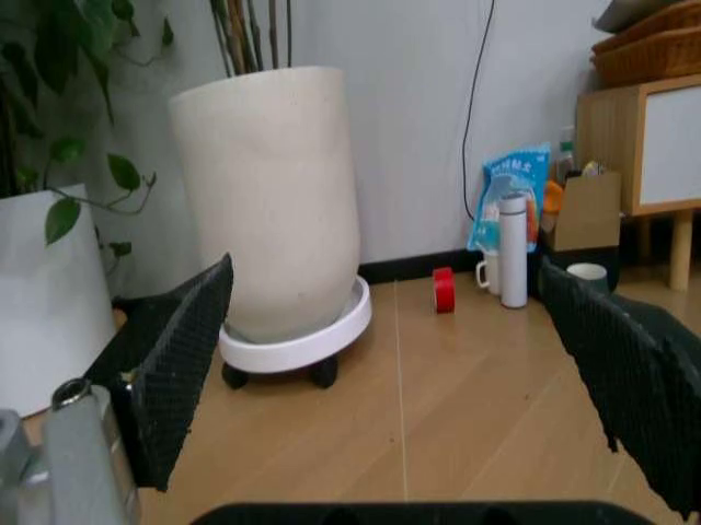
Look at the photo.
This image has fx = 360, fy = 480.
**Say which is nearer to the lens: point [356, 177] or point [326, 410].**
point [326, 410]

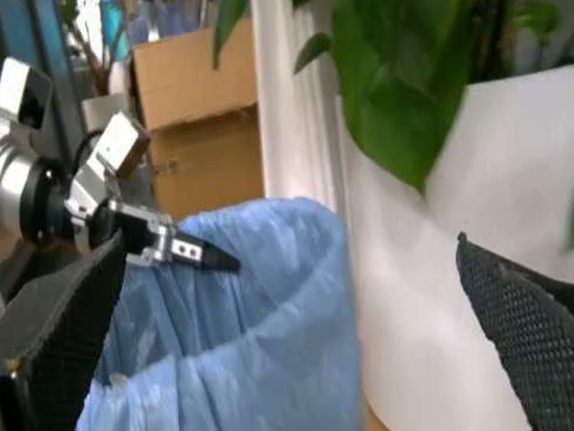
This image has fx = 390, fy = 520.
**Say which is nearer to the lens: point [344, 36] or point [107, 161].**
point [107, 161]

